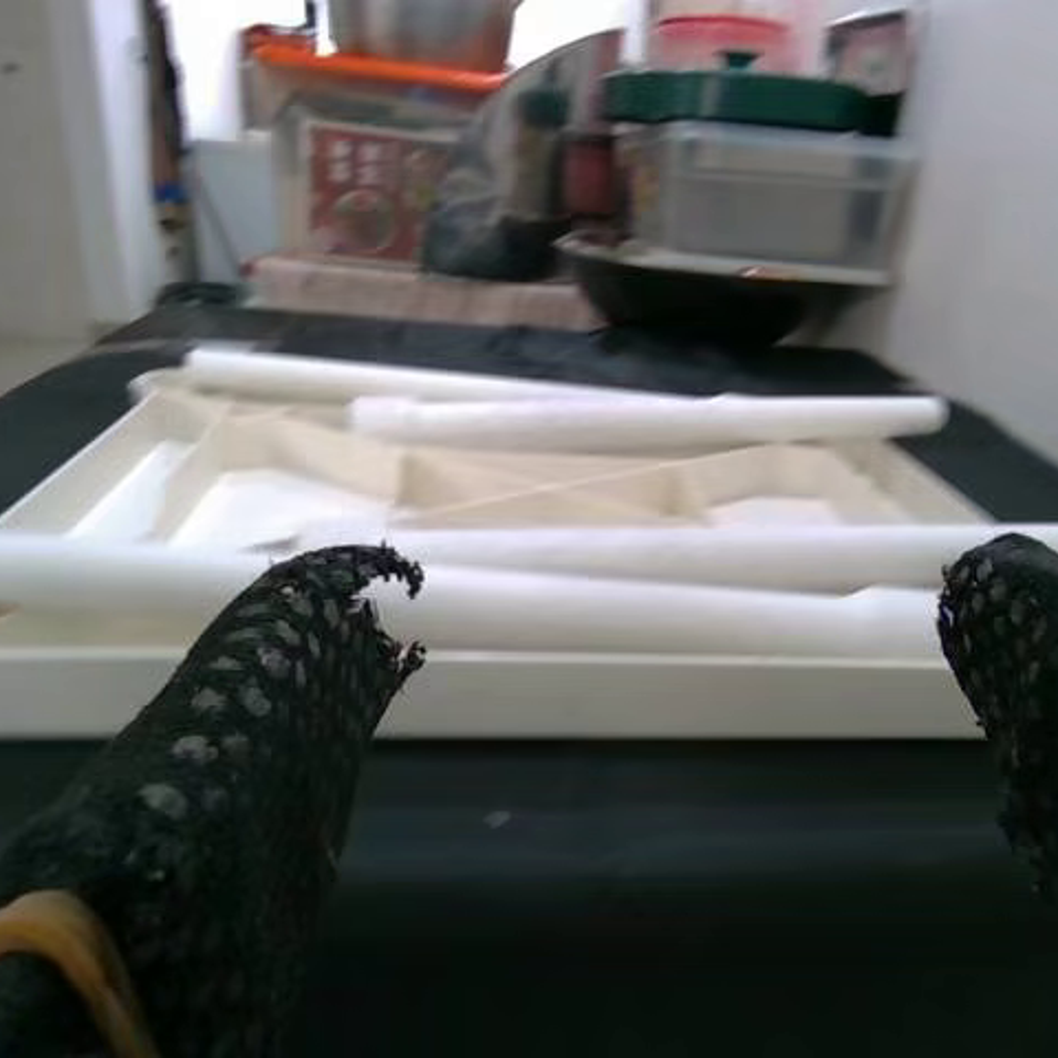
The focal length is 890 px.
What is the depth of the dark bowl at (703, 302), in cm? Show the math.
True size ≈ 27.8 cm
Endpoints: (571, 273), (799, 324)
Apparent size = √((799 − 571)² + (324 − 273)²) = 234 px
Depth = focal length × true size ÷ apparent size = 890 × 27.8 ÷ 234 = 105.7 cm
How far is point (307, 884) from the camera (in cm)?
7.2
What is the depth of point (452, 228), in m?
1.296
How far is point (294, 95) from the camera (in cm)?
123.6
